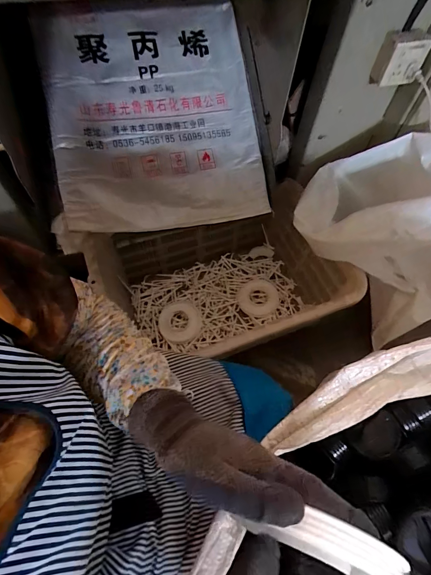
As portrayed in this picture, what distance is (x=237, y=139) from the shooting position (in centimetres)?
88.5

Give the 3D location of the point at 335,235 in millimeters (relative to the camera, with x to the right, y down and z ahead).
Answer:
(273, -120, 721)

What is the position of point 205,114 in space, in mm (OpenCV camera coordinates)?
(-28, -473, 862)

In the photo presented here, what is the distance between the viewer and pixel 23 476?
0.23m

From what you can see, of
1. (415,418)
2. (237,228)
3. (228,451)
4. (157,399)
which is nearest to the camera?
(228,451)

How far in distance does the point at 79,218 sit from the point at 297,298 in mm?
683

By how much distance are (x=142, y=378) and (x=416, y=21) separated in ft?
2.73

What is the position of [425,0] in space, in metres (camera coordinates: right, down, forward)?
(0.391, -0.535, 0.582)

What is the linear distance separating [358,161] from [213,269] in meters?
0.53

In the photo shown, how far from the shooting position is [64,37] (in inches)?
30.93

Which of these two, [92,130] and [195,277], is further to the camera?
[195,277]

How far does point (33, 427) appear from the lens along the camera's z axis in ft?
0.74

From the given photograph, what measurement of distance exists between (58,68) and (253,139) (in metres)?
0.51

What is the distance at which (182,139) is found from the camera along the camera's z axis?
87.1 cm

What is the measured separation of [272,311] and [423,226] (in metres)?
0.48

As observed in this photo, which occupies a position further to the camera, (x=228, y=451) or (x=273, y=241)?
(x=273, y=241)

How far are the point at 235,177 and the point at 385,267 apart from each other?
1.507ft

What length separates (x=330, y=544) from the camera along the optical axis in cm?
20.3

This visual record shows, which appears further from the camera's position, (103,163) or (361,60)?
(103,163)

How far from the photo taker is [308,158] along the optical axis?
0.85 metres

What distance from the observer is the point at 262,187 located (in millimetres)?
889

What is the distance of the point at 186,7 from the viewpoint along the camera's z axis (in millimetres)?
785

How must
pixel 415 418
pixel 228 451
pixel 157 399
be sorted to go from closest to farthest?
pixel 228 451, pixel 157 399, pixel 415 418
